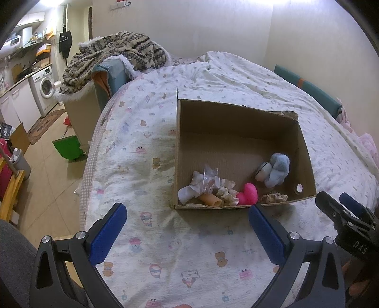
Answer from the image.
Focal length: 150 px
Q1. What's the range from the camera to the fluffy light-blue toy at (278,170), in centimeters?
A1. Estimated at 24.9 cm.

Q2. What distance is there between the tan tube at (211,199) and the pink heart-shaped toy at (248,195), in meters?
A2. It's about 0.077 m.

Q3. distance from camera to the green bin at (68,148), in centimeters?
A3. 81.1 cm or so.

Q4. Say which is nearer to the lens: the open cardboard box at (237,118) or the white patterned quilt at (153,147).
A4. The nearer one is the open cardboard box.

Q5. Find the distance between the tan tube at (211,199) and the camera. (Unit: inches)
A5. 10.0 in, roughly.

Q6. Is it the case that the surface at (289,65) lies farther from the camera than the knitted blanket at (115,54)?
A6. yes

